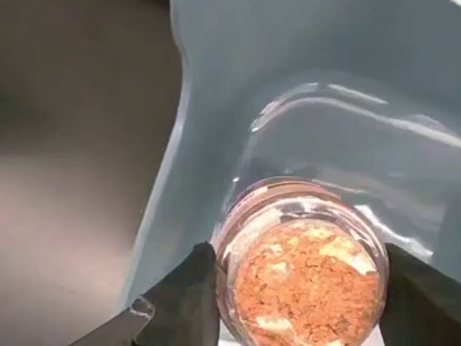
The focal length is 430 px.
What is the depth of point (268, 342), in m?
0.092
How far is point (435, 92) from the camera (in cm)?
18.7
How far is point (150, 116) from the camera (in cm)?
20.7
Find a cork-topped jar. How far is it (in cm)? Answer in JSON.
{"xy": [303, 267], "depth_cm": 9.1}
